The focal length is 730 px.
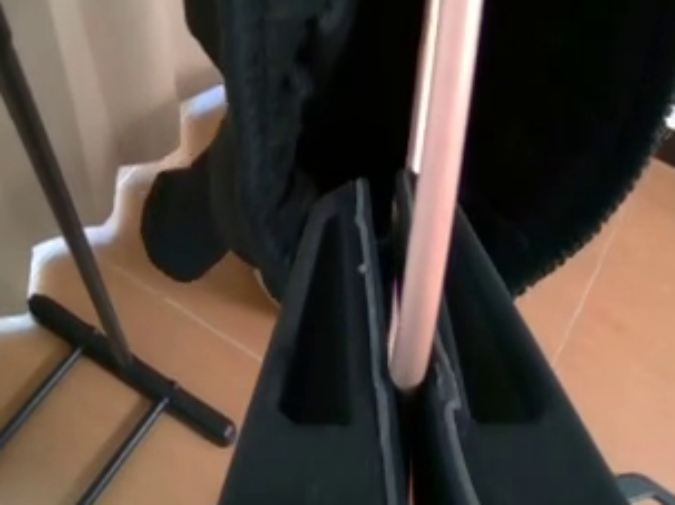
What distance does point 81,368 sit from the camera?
117.5cm

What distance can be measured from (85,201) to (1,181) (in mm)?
169

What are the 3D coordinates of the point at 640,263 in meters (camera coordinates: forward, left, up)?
(1.375, -0.568, -0.020)

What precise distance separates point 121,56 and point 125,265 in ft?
1.23

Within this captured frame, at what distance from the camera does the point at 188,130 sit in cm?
138.9

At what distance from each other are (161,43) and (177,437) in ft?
1.99

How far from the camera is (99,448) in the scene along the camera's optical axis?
3.659ft

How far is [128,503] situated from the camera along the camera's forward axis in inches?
42.54

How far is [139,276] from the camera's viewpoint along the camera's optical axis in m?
1.26

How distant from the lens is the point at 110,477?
1.09m

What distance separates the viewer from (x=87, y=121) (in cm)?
106.0

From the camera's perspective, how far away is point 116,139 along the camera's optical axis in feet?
3.99

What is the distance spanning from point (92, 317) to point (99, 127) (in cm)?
31.9

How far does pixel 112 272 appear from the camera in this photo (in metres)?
1.26

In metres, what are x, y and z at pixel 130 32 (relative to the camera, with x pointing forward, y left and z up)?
(1.035, 0.298, 0.317)

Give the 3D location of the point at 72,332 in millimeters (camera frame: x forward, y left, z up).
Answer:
(1172, 427, -129)
